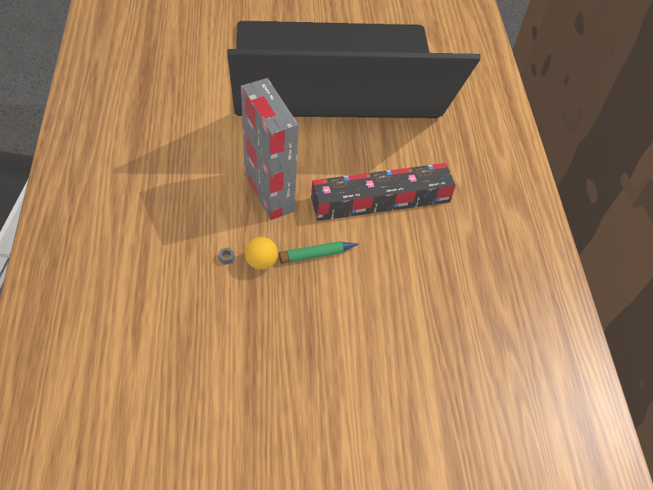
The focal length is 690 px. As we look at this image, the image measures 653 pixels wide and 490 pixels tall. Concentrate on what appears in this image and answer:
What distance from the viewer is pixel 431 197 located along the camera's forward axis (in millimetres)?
986

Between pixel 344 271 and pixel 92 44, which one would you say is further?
pixel 92 44

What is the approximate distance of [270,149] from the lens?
2.793ft

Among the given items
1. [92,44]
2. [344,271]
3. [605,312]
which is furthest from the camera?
[605,312]

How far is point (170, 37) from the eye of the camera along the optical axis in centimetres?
117.5

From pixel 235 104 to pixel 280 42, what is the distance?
197 mm

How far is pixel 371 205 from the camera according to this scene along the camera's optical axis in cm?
97.0

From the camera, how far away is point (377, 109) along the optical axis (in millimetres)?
1067

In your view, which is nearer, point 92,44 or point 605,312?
point 92,44

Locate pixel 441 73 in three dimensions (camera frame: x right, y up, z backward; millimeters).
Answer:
(157, 233, -941)

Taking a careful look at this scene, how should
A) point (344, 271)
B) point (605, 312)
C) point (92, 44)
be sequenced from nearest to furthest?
point (344, 271) < point (92, 44) < point (605, 312)

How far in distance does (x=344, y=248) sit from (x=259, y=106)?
221 millimetres

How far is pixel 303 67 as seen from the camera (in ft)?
3.002

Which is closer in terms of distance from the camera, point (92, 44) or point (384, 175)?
point (384, 175)

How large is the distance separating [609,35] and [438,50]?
0.425 m

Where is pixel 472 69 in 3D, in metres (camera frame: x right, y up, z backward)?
(0.196, 0.236, -0.933)

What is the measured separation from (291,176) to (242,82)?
0.159 meters

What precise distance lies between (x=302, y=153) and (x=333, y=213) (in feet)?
0.431

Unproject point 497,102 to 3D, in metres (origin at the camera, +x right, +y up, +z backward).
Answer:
(0.281, 0.234, -1.138)

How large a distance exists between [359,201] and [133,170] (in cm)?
33.1

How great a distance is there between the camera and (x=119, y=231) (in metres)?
0.939

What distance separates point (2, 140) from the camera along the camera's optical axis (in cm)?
218.2

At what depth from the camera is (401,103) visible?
1.043 meters
